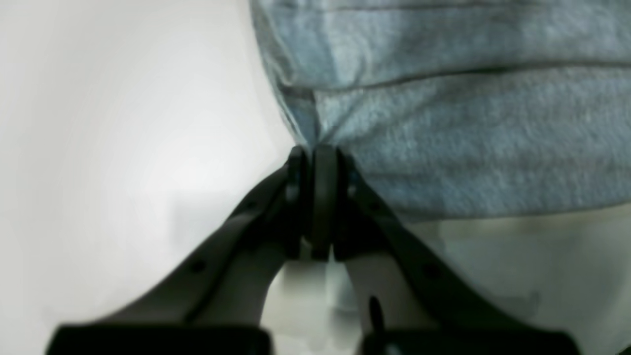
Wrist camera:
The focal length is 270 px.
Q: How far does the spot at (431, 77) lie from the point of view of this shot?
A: 120 millimetres
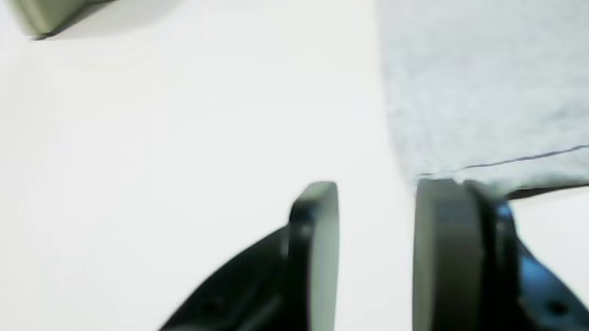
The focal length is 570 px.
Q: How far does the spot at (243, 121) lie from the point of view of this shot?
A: 384 millimetres
